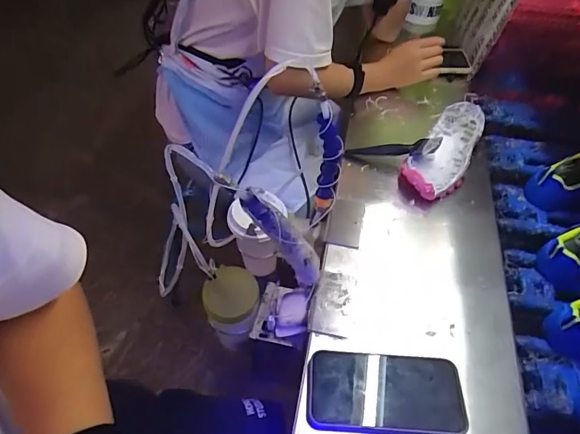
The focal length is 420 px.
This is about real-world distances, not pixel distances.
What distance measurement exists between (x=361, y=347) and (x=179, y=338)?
97.6 centimetres

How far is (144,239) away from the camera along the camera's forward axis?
1.67 m

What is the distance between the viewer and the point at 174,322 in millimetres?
1363

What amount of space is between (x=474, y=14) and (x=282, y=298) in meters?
0.80

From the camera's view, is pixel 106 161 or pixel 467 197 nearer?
pixel 467 197

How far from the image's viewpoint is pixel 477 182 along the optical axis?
2.274ft

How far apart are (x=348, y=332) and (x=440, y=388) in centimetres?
11.5

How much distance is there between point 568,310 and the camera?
536 mm

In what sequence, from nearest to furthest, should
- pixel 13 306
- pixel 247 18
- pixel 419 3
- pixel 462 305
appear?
1. pixel 13 306
2. pixel 462 305
3. pixel 247 18
4. pixel 419 3

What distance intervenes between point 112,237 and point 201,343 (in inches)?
26.18

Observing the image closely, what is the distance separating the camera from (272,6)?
652 millimetres

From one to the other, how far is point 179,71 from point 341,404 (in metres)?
0.70

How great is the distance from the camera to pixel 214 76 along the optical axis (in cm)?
83.7

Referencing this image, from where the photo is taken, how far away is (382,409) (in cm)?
44.0

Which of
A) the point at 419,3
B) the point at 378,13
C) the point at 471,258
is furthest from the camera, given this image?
the point at 419,3

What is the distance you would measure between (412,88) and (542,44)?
758mm

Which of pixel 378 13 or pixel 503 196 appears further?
pixel 378 13

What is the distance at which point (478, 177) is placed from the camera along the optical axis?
0.70 m

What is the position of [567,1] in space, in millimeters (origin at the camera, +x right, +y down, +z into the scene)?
(915, -710, 1397)

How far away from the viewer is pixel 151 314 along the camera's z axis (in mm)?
1376

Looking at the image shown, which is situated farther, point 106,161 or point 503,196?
point 106,161

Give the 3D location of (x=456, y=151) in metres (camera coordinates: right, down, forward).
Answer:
(0.282, -0.111, 0.718)

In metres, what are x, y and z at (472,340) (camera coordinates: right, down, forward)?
(0.221, 0.150, 0.511)
